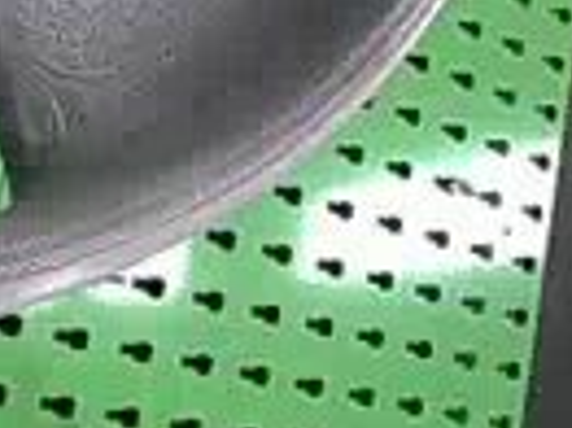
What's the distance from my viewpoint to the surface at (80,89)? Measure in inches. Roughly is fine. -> Around 6 in.
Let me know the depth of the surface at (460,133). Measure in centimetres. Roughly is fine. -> Around 87 cm.
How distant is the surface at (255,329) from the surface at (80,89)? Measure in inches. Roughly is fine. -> Around 24 in.
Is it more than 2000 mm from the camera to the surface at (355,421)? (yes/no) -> No.
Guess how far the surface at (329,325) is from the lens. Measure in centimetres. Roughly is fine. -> Around 78 cm.
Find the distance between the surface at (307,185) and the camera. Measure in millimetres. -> Around 783 mm.
